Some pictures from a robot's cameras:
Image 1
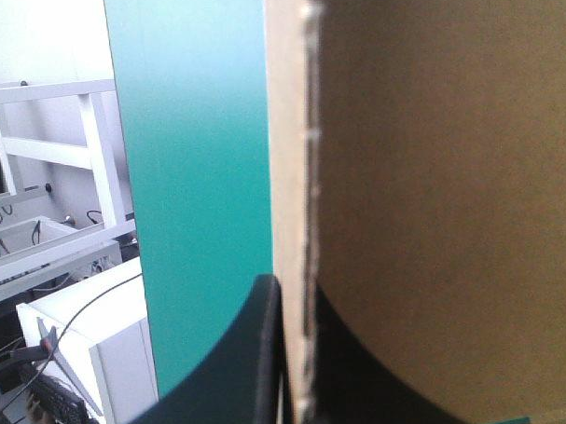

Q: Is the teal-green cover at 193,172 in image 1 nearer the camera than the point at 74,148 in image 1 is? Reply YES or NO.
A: YES
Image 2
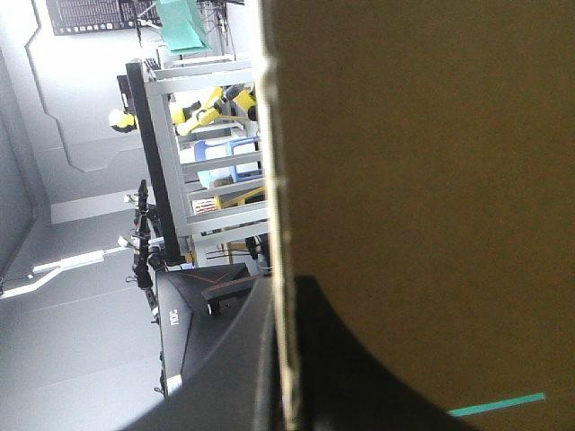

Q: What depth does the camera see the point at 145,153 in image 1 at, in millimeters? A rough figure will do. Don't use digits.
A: Four hundred thirty-seven millimetres
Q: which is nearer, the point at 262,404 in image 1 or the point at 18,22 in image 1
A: The point at 262,404 in image 1
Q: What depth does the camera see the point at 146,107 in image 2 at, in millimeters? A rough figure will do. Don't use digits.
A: One thousand six hundred thirty-six millimetres
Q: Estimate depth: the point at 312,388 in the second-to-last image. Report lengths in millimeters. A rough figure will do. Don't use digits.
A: Seventy-one millimetres
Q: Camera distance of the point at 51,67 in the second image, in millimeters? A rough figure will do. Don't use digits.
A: Four thousand nine hundred twenty-eight millimetres
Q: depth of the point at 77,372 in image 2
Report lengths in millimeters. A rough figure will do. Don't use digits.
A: Three thousand one hundred one millimetres
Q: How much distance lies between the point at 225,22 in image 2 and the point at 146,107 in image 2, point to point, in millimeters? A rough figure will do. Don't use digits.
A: Three thousand nine hundred millimetres
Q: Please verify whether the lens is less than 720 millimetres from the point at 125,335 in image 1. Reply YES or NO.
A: NO
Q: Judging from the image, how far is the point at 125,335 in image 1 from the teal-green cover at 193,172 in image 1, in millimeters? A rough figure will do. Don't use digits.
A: One thousand eleven millimetres
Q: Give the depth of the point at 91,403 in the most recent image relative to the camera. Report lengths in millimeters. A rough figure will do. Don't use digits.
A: Two thousand eight hundred eighty-four millimetres
